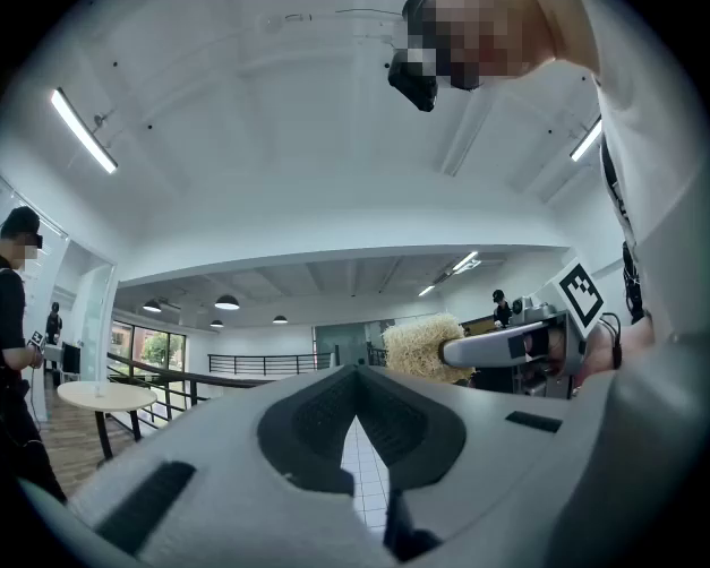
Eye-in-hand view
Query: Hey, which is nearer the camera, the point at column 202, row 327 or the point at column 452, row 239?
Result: the point at column 452, row 239
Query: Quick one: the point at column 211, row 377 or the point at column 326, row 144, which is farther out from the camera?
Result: the point at column 326, row 144
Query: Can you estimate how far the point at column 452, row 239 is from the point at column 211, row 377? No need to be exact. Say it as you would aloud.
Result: two hundred eighty-nine centimetres
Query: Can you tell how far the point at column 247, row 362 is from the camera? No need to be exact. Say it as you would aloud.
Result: six hundred fifty-six centimetres
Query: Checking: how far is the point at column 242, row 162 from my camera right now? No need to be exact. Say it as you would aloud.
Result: one hundred ninety-one centimetres
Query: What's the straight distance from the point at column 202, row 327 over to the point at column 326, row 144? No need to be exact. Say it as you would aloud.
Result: seven hundred fifty-four centimetres
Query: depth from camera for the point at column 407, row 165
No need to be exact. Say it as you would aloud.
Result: two hundred twelve centimetres
